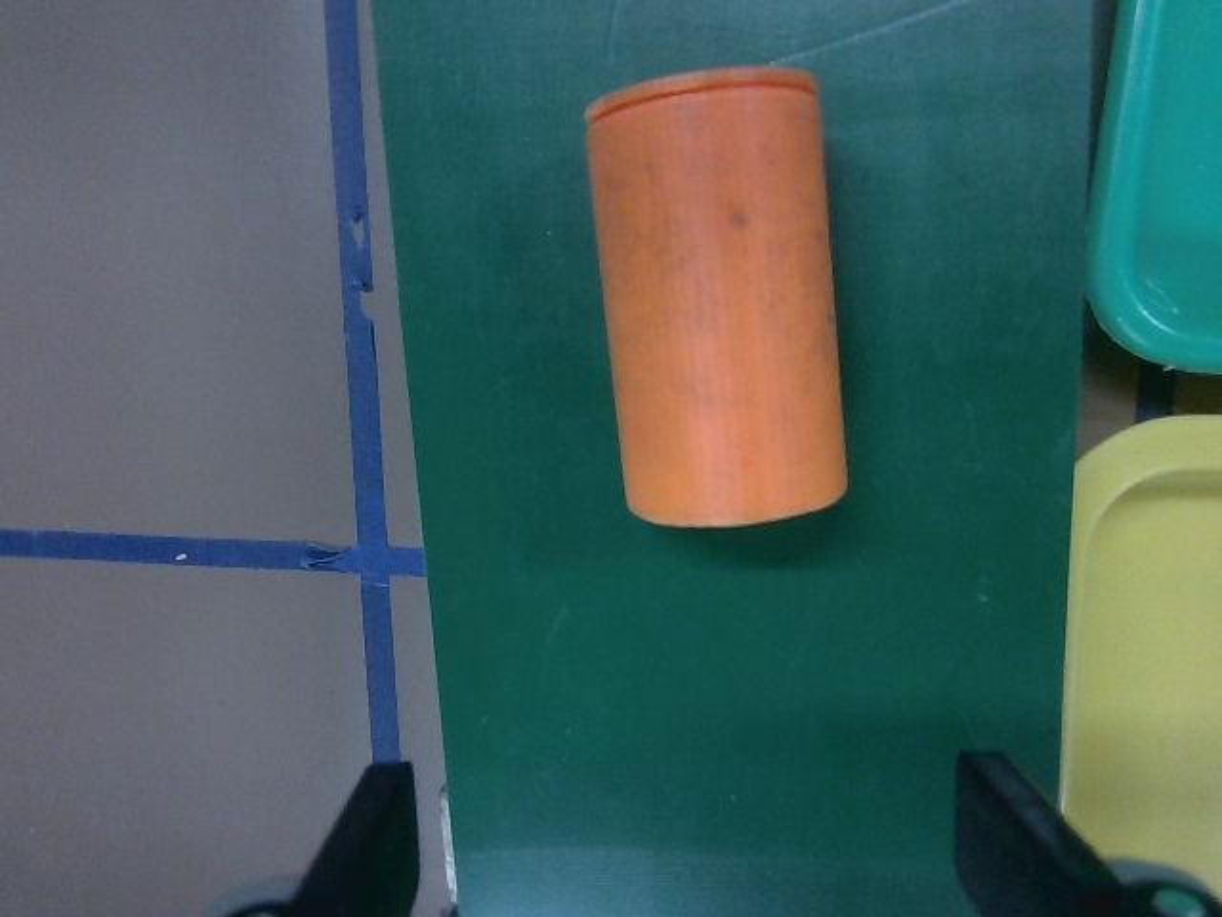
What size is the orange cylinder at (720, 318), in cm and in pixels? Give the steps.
Actual size ≈ 7.6 cm
Edge pixels: (698, 73), (739, 524)
Apparent size = sqrt((739 - 698)^2 + (524 - 73)^2) = 453 px
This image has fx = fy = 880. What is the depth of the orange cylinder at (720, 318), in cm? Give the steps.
Depth = focal length * actual size / apparent size = 880 * 7.6 / 453 = 14.8 cm
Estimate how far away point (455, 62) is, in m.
0.191
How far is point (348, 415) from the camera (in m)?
0.284
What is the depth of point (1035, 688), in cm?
20.2
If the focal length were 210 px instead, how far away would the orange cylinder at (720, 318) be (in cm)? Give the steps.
Depth = focal length * actual size / apparent size = 210 * 7.6 / 453 = 3.5 cm
